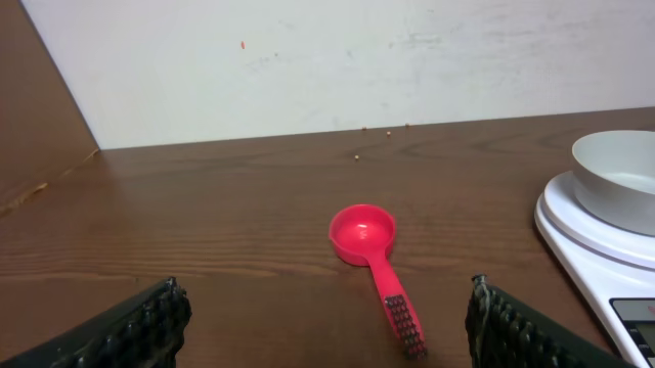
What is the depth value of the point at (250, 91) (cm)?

59.5 cm

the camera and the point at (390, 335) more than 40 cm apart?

nope

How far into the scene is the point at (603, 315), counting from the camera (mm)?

234 mm

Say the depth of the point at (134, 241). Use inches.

15.8 in

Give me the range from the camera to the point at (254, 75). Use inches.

22.8 in

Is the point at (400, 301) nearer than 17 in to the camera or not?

yep

